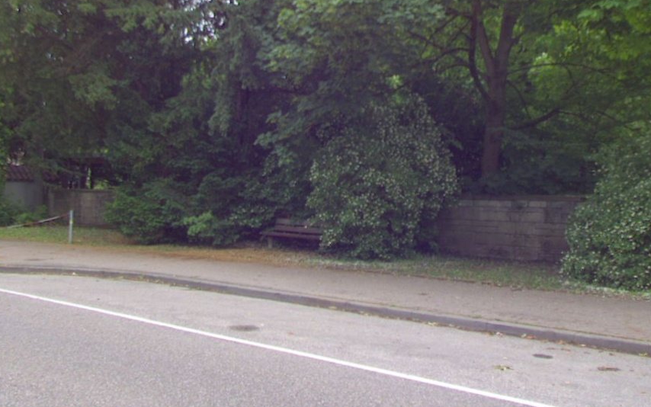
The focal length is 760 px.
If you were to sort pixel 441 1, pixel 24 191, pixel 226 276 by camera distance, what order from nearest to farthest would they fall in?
pixel 441 1 → pixel 226 276 → pixel 24 191

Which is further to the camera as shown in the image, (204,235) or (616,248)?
(204,235)

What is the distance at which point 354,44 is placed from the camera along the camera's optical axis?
41.7 feet

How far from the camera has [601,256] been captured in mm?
11488

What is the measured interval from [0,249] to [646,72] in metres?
14.8

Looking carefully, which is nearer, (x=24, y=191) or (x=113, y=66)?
(x=113, y=66)

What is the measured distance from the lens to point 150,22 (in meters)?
15.4

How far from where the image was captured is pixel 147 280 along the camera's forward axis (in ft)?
40.4

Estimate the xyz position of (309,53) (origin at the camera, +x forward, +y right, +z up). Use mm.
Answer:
(12672, -275, 2451)

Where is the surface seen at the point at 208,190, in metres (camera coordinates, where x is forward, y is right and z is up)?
(16.92, -2.60, 0.28)

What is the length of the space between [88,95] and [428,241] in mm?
7717

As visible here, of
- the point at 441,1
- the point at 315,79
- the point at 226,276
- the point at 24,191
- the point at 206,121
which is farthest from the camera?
the point at 24,191

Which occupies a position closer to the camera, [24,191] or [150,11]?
[150,11]

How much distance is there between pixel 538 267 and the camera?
14.2m

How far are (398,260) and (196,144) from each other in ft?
18.7

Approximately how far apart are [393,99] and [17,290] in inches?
370

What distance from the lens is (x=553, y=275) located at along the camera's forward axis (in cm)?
1284

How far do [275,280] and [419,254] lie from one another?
4650 millimetres

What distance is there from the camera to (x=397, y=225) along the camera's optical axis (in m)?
16.6

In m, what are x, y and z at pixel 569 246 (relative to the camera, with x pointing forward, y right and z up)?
(14.62, 4.64, -0.78)

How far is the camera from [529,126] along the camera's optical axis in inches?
677

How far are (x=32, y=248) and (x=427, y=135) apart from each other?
913cm

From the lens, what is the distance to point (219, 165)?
58.6 ft
